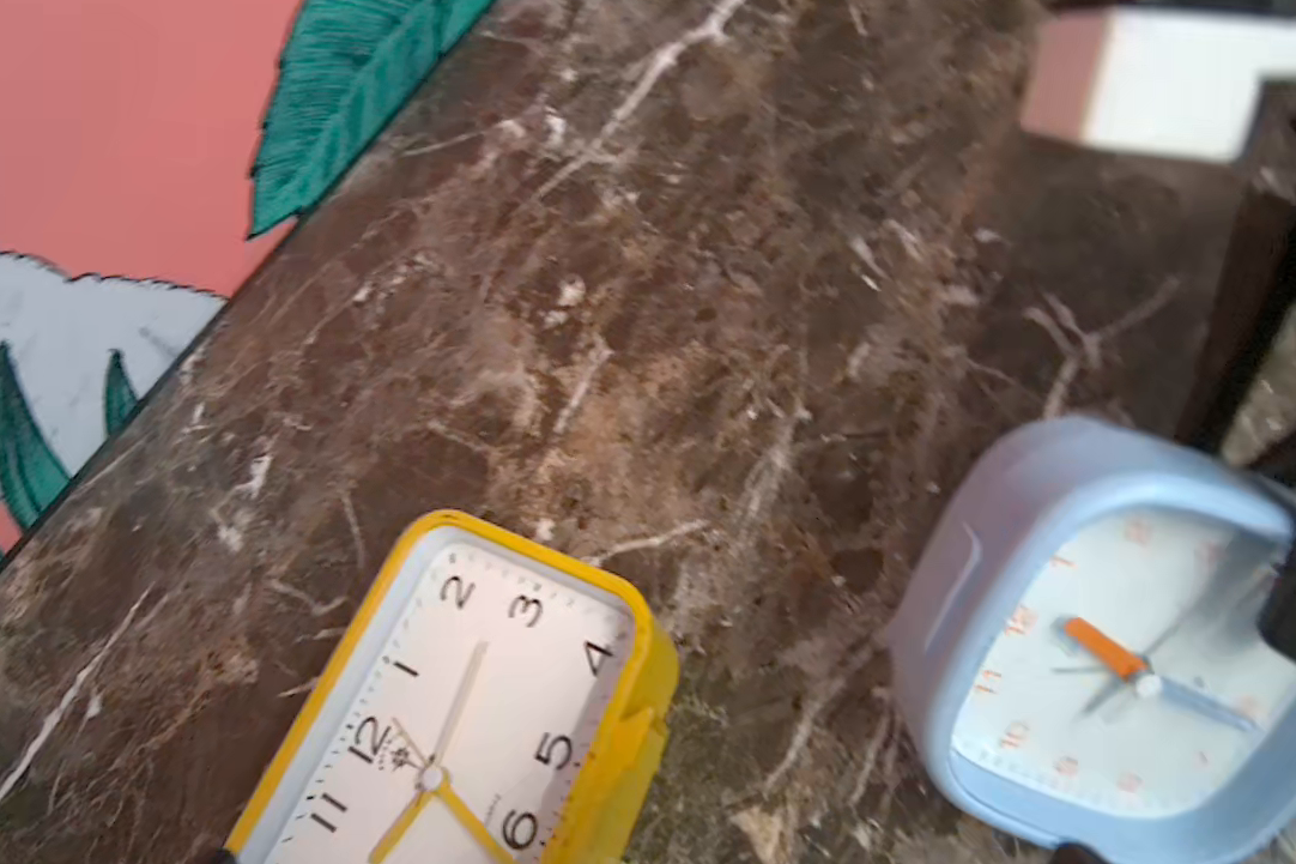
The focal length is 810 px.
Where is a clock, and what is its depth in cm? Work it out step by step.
Position in the image: (1107, 711)
Opposite edges: (1049, 844), (1236, 470)
Span in the image = √((1236 - 1049)² + (844 - 470)²) = 418 px
True span ≈ 9.1 cm
Distance from the camera = focal length × true span / span in the image = 810 × 9.1 / 418 = 17.6 cm
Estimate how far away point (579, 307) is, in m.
0.364
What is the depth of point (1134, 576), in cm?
17.4
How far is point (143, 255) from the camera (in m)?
0.415
